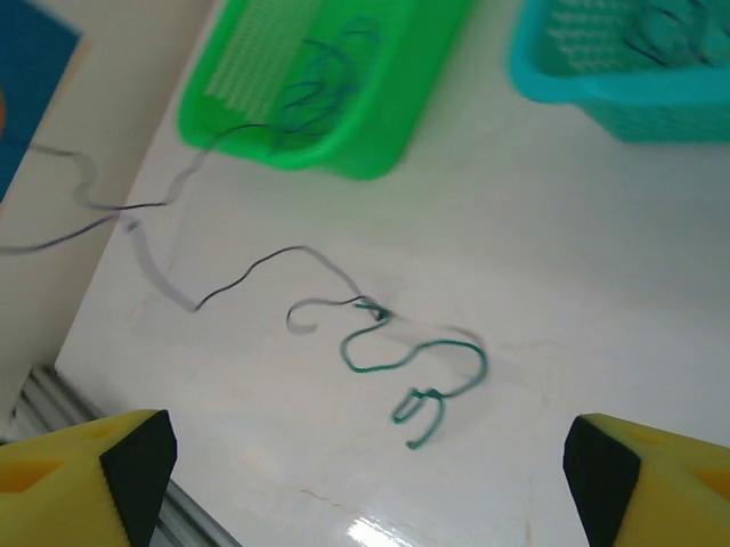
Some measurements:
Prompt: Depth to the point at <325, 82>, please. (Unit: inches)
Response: 19 in, roughly.

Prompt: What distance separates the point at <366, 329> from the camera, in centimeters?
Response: Roughly 36 cm from the viewpoint.

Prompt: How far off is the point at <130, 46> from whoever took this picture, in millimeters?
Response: Looks like 705 mm.

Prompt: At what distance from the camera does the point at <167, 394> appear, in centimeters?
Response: Somewhere near 48 cm.

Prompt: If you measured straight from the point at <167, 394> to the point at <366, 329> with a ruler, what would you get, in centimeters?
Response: About 26 cm, straight-line.

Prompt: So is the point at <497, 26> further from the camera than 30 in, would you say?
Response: no

